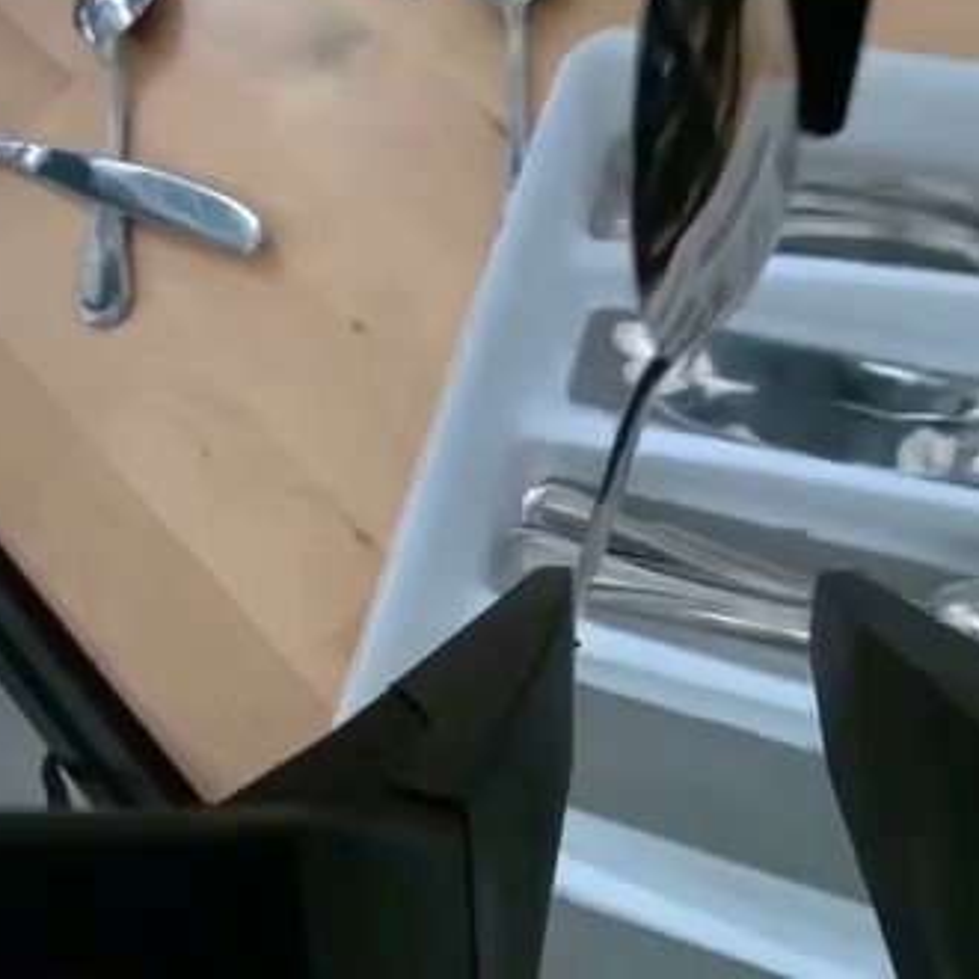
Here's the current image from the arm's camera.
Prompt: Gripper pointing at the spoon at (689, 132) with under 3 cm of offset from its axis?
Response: No

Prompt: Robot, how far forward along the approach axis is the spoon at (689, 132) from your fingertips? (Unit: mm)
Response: Roughly 14 mm.

